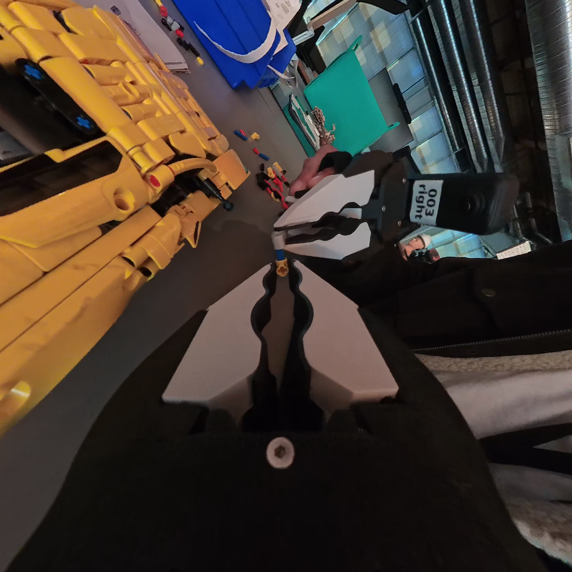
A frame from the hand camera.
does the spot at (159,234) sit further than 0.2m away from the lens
no
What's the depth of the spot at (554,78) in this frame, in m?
approximately 2.411m
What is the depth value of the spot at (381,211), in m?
approximately 0.213m
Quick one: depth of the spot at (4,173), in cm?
approximately 6.3cm
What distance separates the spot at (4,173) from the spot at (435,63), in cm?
approximately 711.5cm
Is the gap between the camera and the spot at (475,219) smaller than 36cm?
yes
